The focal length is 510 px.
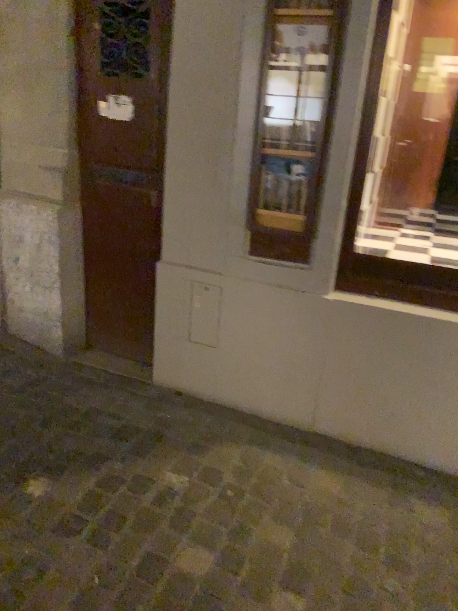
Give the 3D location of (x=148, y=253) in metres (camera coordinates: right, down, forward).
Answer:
(-0.39, -0.22, 2.44)

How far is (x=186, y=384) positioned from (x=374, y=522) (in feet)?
3.34

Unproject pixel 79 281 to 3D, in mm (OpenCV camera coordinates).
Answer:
(-784, -90, 2660)

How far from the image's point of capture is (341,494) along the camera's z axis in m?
1.88

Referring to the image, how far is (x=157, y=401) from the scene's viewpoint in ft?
7.71

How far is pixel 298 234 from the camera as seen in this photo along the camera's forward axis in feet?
6.55

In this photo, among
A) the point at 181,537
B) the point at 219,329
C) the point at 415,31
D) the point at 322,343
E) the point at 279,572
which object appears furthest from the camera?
the point at 415,31

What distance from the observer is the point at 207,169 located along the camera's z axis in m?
2.08

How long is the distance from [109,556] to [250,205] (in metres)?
1.34

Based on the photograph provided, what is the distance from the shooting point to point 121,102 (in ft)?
7.46

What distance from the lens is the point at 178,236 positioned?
2209 mm

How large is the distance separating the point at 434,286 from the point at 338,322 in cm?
39

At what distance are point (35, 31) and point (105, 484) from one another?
78.3 inches

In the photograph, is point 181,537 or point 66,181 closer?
point 181,537

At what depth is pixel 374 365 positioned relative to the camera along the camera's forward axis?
203cm

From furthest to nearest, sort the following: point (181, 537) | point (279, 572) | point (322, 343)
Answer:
point (322, 343), point (181, 537), point (279, 572)

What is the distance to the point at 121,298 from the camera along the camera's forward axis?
8.55 ft

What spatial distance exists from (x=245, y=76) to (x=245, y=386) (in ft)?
4.21

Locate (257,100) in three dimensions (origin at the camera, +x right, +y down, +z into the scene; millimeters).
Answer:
(111, -745, 1903)

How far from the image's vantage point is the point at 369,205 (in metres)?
2.59

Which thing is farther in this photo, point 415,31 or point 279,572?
point 415,31

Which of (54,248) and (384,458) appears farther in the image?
(54,248)

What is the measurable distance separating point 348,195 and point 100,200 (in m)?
1.23
